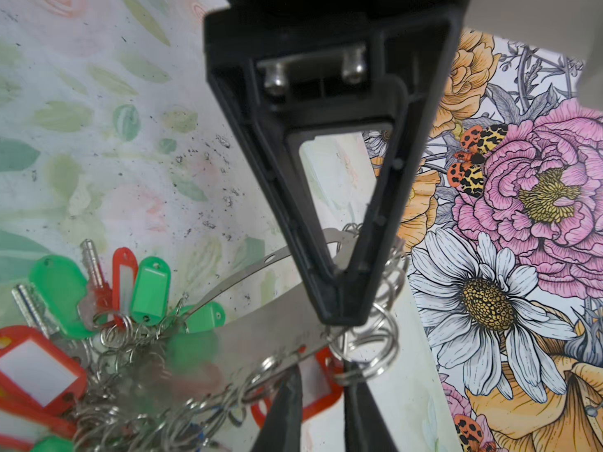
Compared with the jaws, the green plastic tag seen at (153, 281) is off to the left.
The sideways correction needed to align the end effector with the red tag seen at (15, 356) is 11.7 cm left.
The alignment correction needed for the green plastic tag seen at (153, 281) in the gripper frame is 11.0 cm left and 2.9 cm down.
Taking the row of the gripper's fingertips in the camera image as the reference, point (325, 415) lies below it.
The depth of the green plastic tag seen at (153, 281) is 18.3 cm.
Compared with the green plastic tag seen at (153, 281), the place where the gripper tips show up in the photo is lower.
